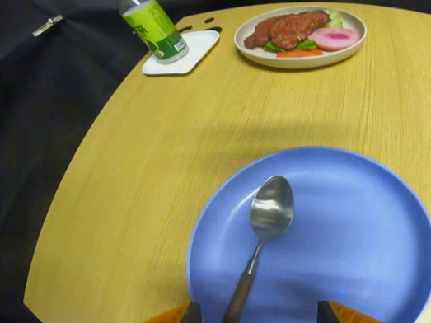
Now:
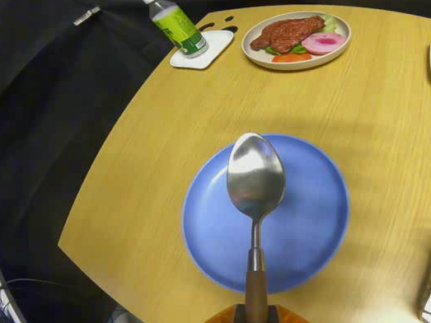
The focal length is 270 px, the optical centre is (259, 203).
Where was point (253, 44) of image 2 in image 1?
[248, 42]
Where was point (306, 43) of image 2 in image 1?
[314, 38]
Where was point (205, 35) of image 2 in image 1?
[184, 36]
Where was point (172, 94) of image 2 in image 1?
[149, 105]
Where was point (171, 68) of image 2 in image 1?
[144, 77]
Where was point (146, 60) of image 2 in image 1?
[111, 74]
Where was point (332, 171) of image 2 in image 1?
[396, 191]
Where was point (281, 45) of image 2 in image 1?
[285, 40]
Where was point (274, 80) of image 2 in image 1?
[283, 81]
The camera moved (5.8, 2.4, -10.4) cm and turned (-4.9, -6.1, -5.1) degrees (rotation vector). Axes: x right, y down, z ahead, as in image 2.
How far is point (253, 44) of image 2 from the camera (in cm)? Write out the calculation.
In image 1: (248, 42)
Lens distortion: too large to triangulate
Depth by eye ≈ 43.0 cm
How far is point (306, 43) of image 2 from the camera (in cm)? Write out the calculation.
In image 1: (314, 38)
Lens distortion: too large to triangulate
Depth by eye ≈ 39.6 cm
